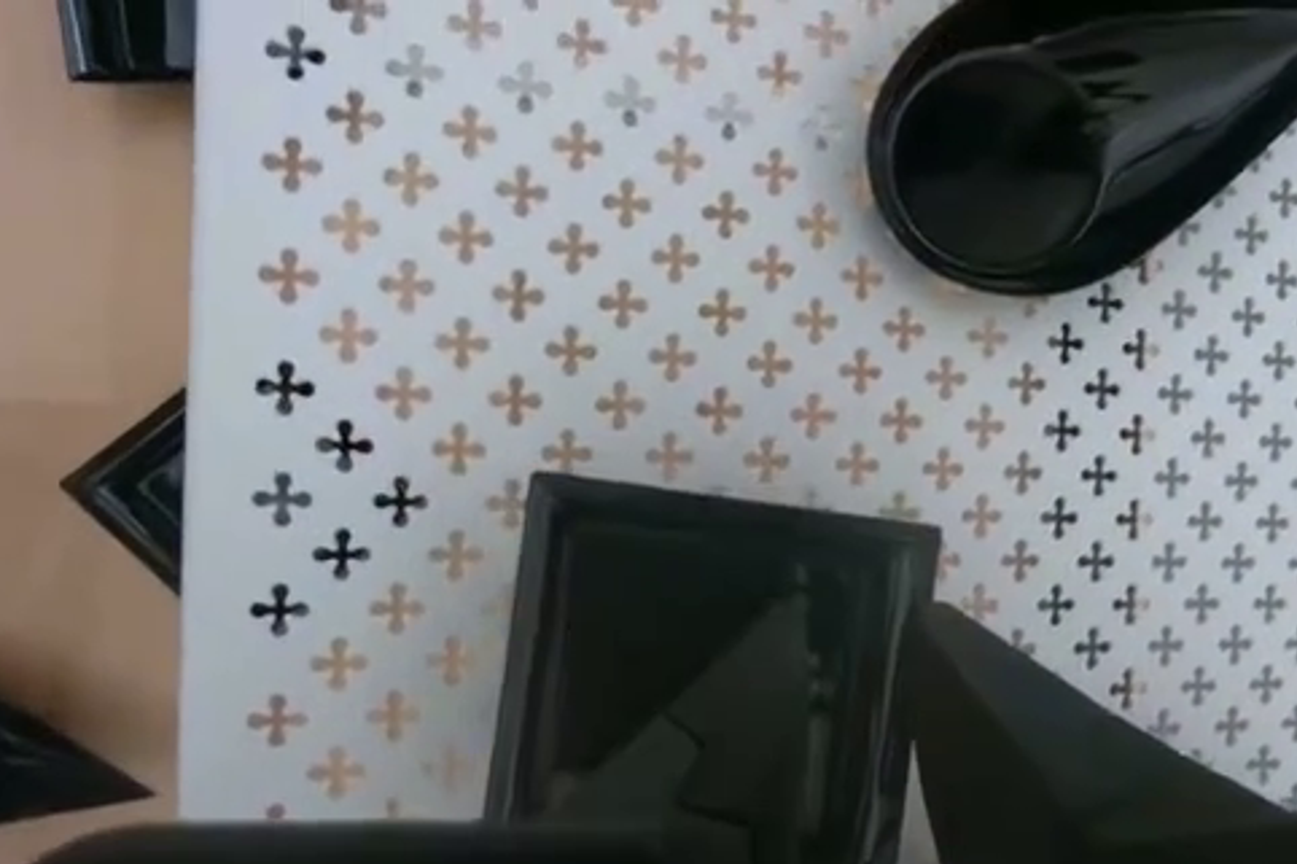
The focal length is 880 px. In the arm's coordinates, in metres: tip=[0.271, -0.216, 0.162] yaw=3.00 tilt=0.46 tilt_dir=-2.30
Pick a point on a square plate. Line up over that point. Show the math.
Square plate: pixel (657, 566)
Where the gripper would land: (824, 620)
Offset right in the image ≈ -0.023 m
Offset up in the image ≈ 0.007 m
Image right, in the arm's axes = (cos(yaw), sin(yaw)) = (cos(3.00), sin(3.00)) = (-0.990, 0.141)
Image up, in the arm's axes = (-sin(yaw), cos(yaw)) = (-0.141, -0.990)
Move = offset right × image right + offset up × image up = -0.023 × (-0.990, 0.141) + 0.007 × (-0.141, -0.990) = (0.022, -0.010) m
Target = tip + move = (0.271, -0.216) + (0.022, -0.010) = (0.293, -0.226) m
Distance to move = √(0.022² + (-0.010)²) = 0.024 m
Already lined up (within 0.02 m)? 0.024 ≥ 0.02, so no
